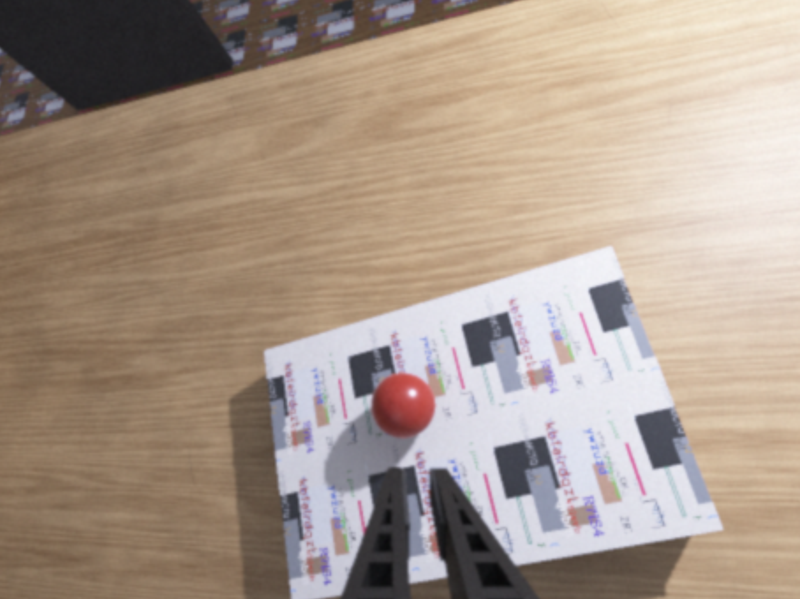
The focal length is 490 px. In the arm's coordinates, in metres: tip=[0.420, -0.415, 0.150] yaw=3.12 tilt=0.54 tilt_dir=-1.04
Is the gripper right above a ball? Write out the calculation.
Ball: pixel (402, 406)
Going straight down, the gripper lands at: (477, 482)
Gap right in the image ≈ -0.036 m
Gap up in the image ≈ 0.042 m
Image right, in the arm's axes = (cos(yaw), sin(yaw)) = (cos(3.12), sin(3.12)) = (-1.000, 0.022)
Image up, in the arm's axes = (-sin(yaw), cos(yaw)) = (-0.022, -1.000)
Move = gap right × image right + gap up × image up = -0.036 × (-1.000, 0.022) + 0.042 × (-0.022, -1.000) = (0.035, -0.043) m
New position = tip + move = (0.420, -0.415) + (0.035, -0.043) = (0.455, -0.458) m
Length of the move = √(0.035² + (-0.043)²) = 0.055 m
Lined up (within 0.02 m)? 0.055 ≥ 0.02, so no
